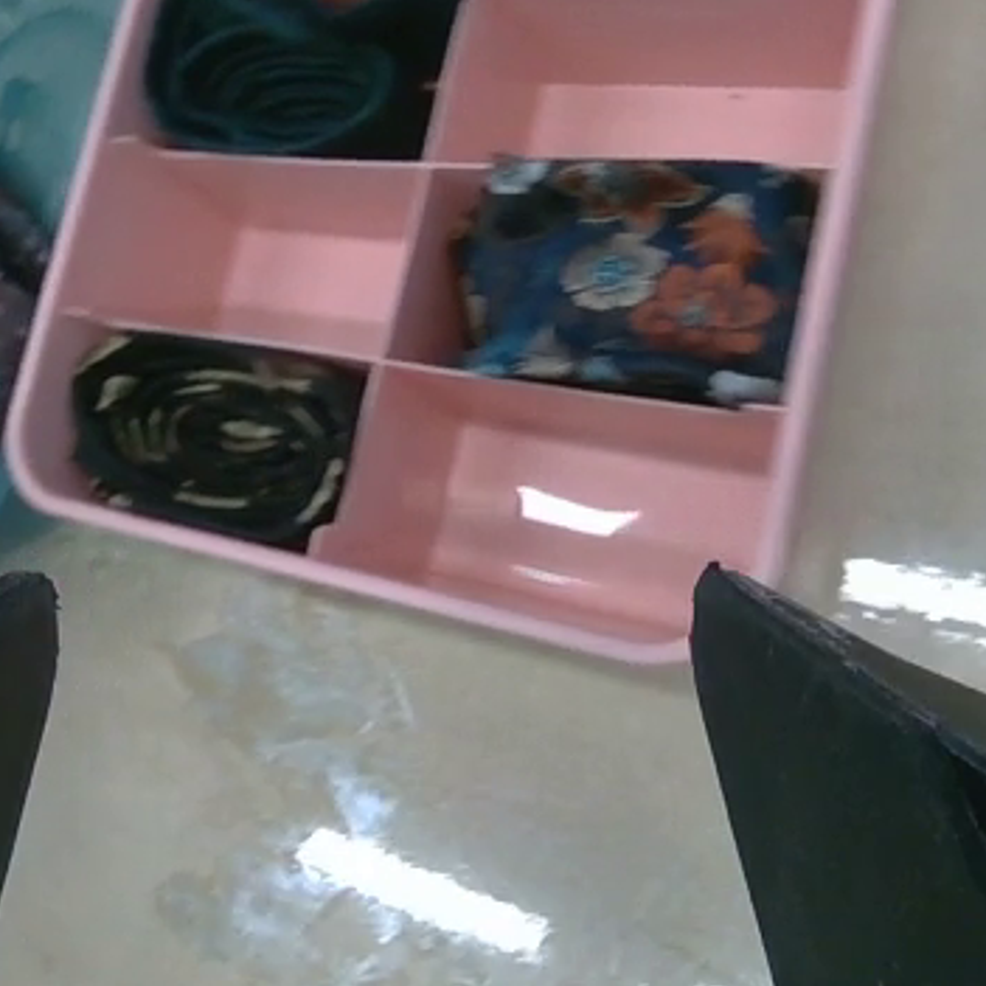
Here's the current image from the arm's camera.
Suppose another picture is butted against this photo's left edge. Is the black-gold roll nearer that shared border than the opposite edge?

yes

Would the black-gold roll have to move leftward in the picture to reach its centre?

no

